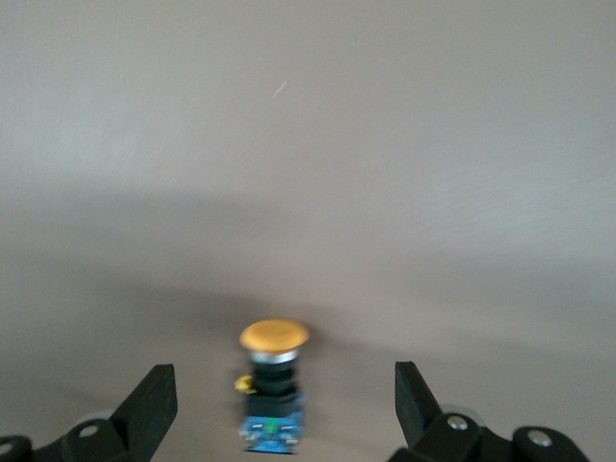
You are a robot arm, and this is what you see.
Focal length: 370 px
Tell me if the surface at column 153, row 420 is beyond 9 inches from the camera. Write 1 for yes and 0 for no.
0
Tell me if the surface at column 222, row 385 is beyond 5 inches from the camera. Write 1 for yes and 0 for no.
1
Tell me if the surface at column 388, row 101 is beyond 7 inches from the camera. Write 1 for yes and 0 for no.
1
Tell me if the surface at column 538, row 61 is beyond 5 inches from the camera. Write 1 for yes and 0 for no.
1
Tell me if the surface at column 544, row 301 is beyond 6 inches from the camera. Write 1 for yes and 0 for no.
1
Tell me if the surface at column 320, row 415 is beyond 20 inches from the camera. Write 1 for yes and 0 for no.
0
